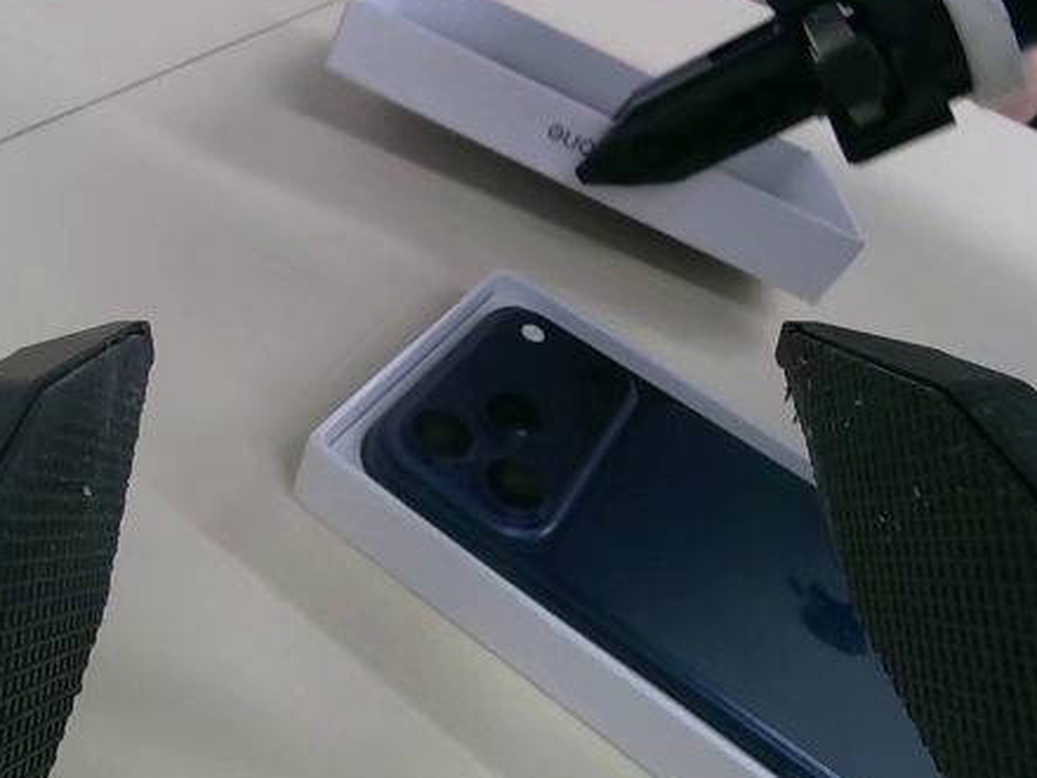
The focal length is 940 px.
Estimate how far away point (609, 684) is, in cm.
17.2
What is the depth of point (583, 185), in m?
0.291
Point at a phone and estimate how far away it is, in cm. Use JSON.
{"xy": [654, 531], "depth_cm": 19.7}
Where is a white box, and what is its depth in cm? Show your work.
Pixel: (439, 48)
Opposite edges: (349, 5), (859, 251)
Span in the image = sqrt((859 - 349)^2 + (251 - 5)^2) = 566 px
True span ≈ 17.1 cm
Depth = focal length * true span / span in the image = 940 * 17.1 / 566 = 28.4 cm
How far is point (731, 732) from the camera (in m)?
0.167
